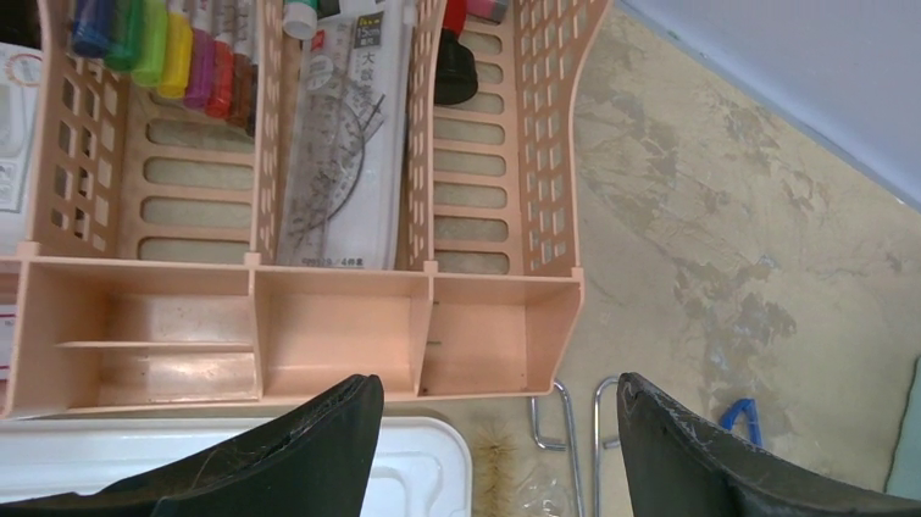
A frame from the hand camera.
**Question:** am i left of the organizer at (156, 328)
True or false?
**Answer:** false

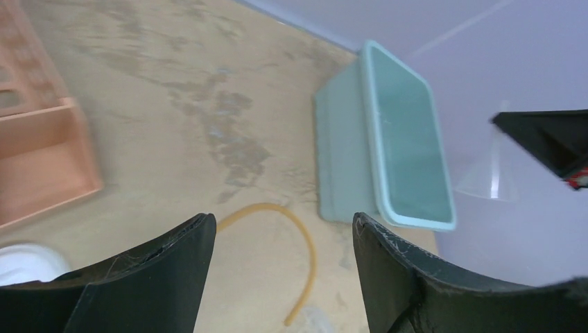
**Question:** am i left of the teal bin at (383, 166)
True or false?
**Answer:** true

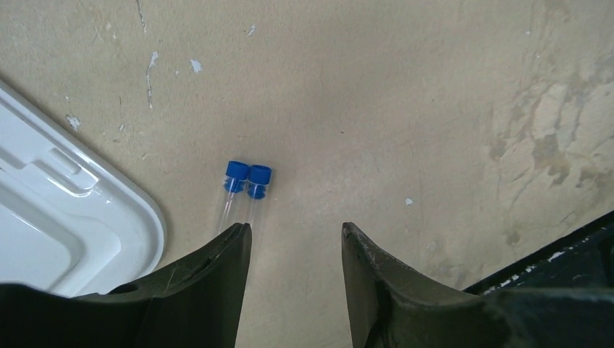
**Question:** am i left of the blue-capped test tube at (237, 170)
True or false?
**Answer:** false

